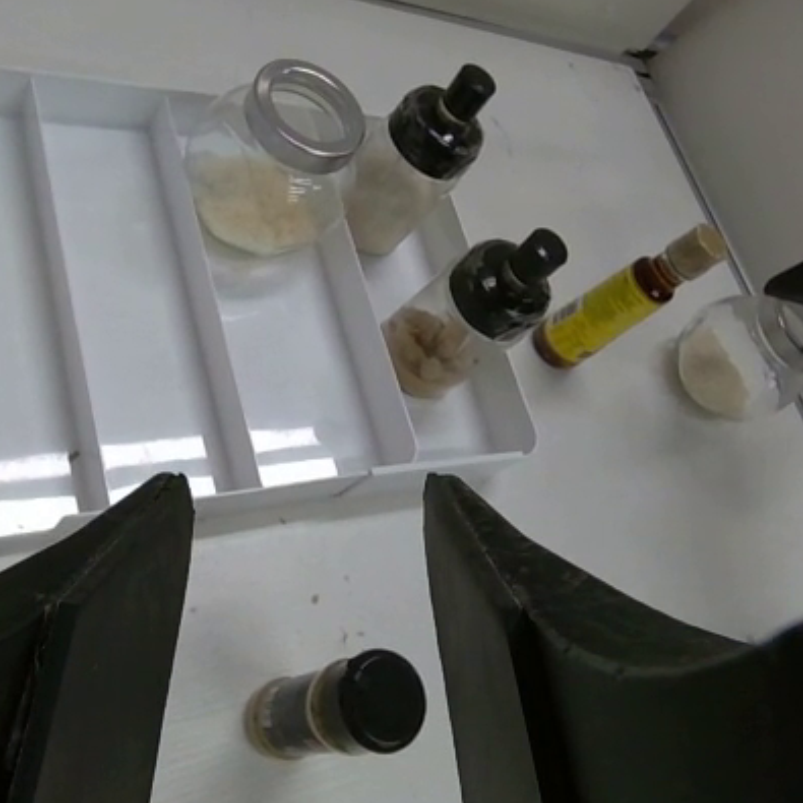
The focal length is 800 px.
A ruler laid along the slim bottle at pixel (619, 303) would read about 6.1 inches.
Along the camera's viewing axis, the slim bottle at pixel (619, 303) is 21.8 inches out.
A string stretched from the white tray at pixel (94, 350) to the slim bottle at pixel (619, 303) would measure 13.9 inches.
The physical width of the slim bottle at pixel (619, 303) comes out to 1.5 inches.
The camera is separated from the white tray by 17.2 inches.
